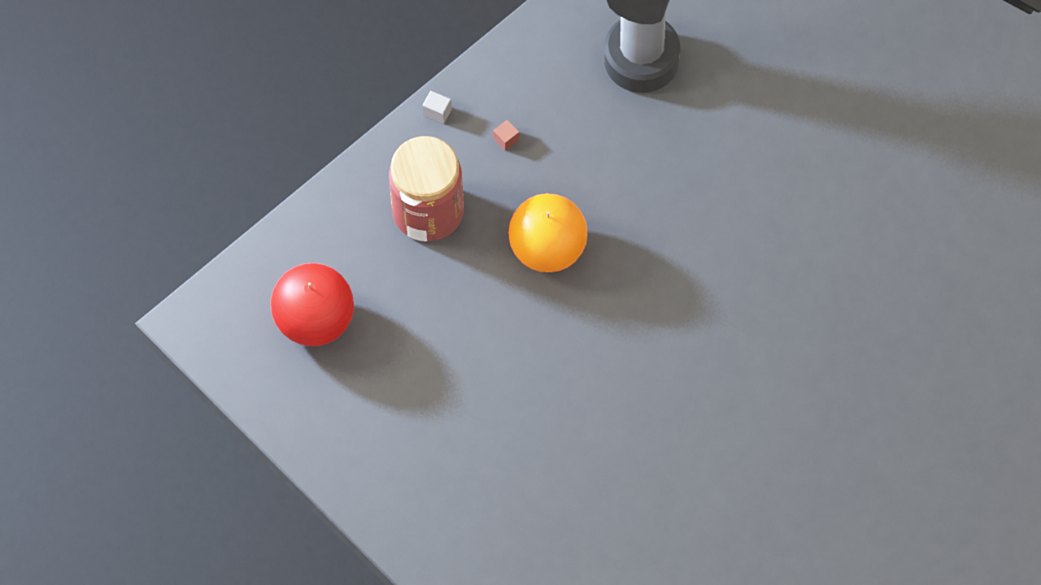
Input: How far into the scene is the block at column 437, row 107, counting from the camera in feet? Answer in a sentence.
Output: From the look of it, the block at column 437, row 107 is 13.1 feet from the camera.
Input: Could you tell me the width of the jar in feet? Answer in a sentence.
Output: The breadth of the jar is about 0.2 feet.
Input: What's the distance to the jar from the camera position in feet? Answer in a sentence.
Output: From the lens, the jar is about 12.7 feet away.
